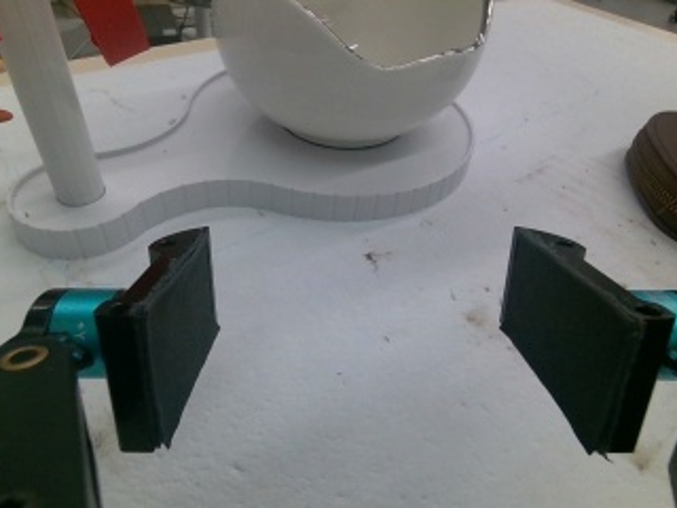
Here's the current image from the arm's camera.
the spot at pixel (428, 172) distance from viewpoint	24.1 cm
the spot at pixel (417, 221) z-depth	22.9 cm
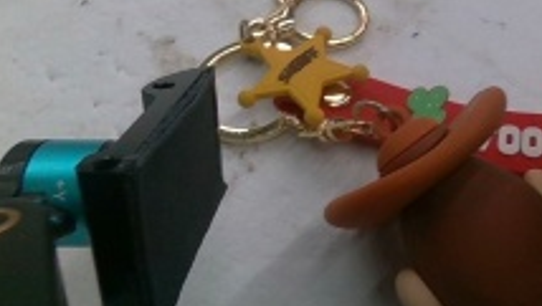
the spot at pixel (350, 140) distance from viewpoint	12.6 cm
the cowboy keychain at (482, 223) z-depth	9.0 cm
